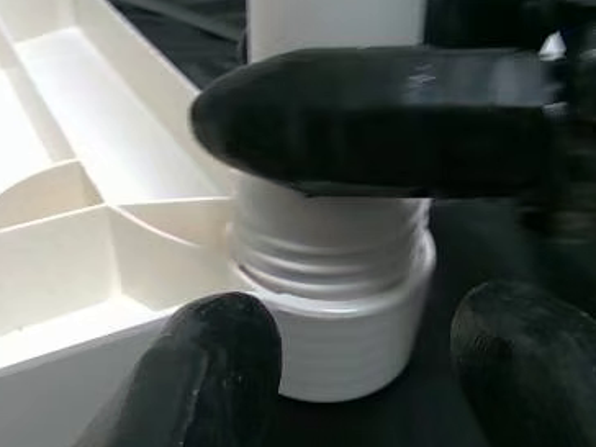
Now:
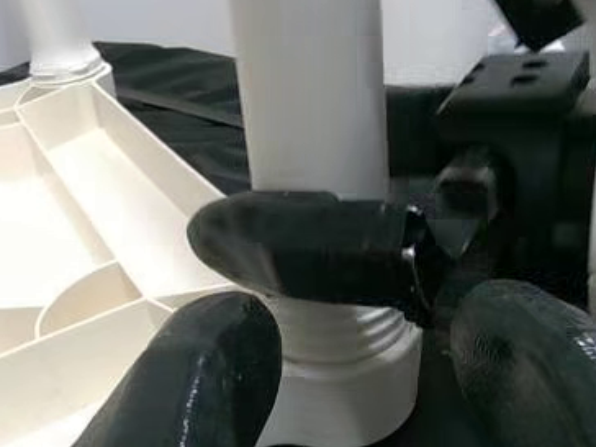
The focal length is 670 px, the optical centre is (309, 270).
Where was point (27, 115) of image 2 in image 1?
out of view
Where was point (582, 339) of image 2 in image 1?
on the gripper
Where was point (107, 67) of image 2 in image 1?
out of view
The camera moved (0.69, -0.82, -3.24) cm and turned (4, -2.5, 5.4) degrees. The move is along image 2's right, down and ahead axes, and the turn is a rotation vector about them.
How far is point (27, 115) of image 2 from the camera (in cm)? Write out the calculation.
In image 1: out of view, so can't triangulate
Depth ~ 34.8 cm
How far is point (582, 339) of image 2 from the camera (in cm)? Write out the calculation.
In image 1: it moves with the camera, so can't triangulate
Depth ~ 7.1 cm
